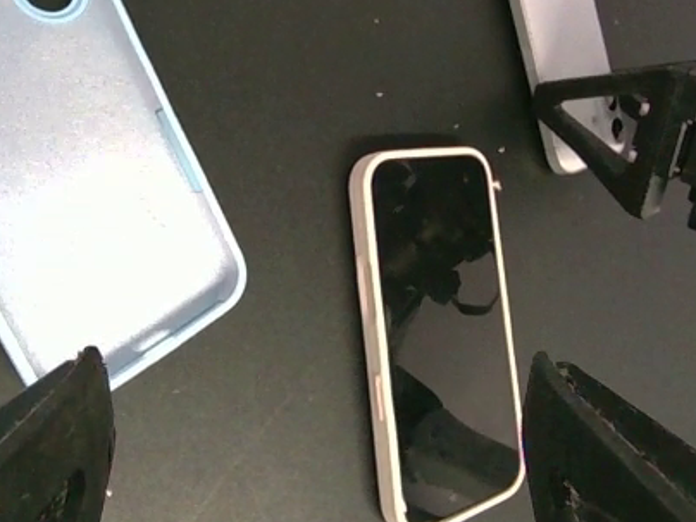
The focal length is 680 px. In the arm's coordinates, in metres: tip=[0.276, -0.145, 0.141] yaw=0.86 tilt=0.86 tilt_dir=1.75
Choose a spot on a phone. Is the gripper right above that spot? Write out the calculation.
Phone: at (428, 254)
Going straight down, the gripper lands at: (65, 338)
Offset right in the image ~ 0.141 m
Offset up in the image ~ 0.030 m
Image right, in the arm's axes = (cos(yaw), sin(yaw)) = (cos(0.86), sin(0.86)) = (0.652, 0.758)
Image up, in the arm's axes = (-sin(yaw), cos(yaw)) = (-0.758, 0.652)
Move = offset right * image right + offset up * image up = 0.141 * (0.652, 0.758) + 0.030 * (-0.758, 0.652) = (0.069, 0.126) m
Target = tip + move = (0.276, -0.145) + (0.069, 0.126) = (0.345, -0.019) m
Distance to move = sqrt(0.069**2 + 0.126**2) = 0.144 m
Lined up (within 0.02 m)? 0.144 >= 0.02, so no
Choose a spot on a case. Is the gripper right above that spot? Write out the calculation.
Case: at (33, 133)
Going straight down, the gripper lands at: (65, 338)
Offset right in the image ~ -0.014 m
Offset up in the image ~ 0.061 m
Image right, in the arm's axes = (cos(yaw), sin(yaw)) = (cos(0.86), sin(0.86)) = (0.652, 0.758)
Image up, in the arm's axes = (-sin(yaw), cos(yaw)) = (-0.758, 0.652)
Move = offset right * image right + offset up * image up = -0.014 * (0.652, 0.758) + 0.061 * (-0.758, 0.652) = (-0.055, 0.029) m
Target = tip + move = (0.276, -0.145) + (-0.055, 0.029) = (0.221, -0.116) m
Distance to move = sqrt((-0.055)**2 + 0.029**2) = 0.062 m
Lined up (within 0.02 m)? 0.062 >= 0.02, so no
